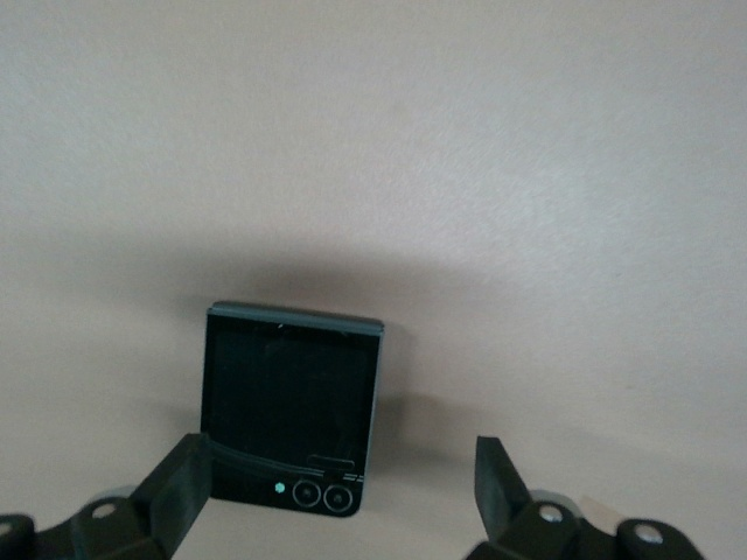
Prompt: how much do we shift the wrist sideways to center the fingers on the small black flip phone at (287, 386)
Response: 2.4 cm left.

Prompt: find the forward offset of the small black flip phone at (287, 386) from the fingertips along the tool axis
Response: 1.7 cm.

